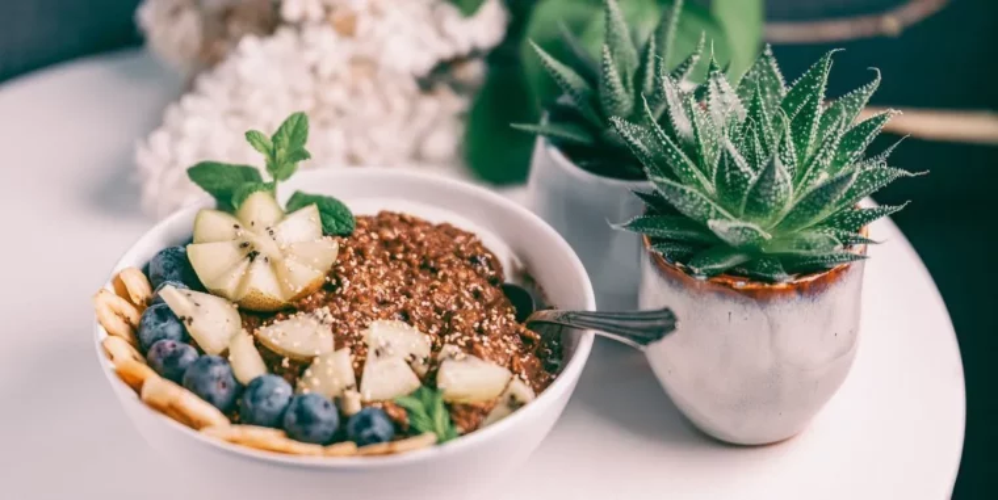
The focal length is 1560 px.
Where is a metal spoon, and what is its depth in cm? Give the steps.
Pixel: (596, 320)
Edge pixels: (506, 295), (674, 330)
Apparent size = sqrt((674 - 506)**2 + (330 - 295)**2) = 172 px
True size ~ 5.5 cm
Depth = focal length * true size / apparent size = 1560 * 5.5 / 172 = 49.9 cm
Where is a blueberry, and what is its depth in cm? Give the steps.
Pixel: (213, 381)
Edge pixels: (193, 362), (234, 403)
Apparent size = sqrt((234 - 193)**2 + (403 - 362)**2) = 58 px
True size ~ 1.8 cm
Depth = focal length * true size / apparent size = 1560 * 1.8 / 58 = 48.4 cm
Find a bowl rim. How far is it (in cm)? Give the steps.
Pixel: (403, 458)
Edge pixels: (104, 372), (592, 309)
Apparent size = sqrt((592 - 104)**2 + (372 - 309)**2) = 492 px
True size ~ 15.1 cm
Depth = focal length * true size / apparent size = 1560 * 15.1 / 492 = 47.9 cm
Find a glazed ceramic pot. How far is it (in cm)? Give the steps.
Pixel: (753, 347)
Edge pixels: (650, 347), (855, 349)
Apparent size = sqrt((855 - 650)**2 + (349 - 347)**2) = 205 px
True size ~ 6.7 cm
Depth = focal length * true size / apparent size = 1560 * 6.7 / 205 = 51.0 cm
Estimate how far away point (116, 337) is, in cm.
49.5
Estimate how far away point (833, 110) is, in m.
0.522
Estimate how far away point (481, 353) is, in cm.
50.5
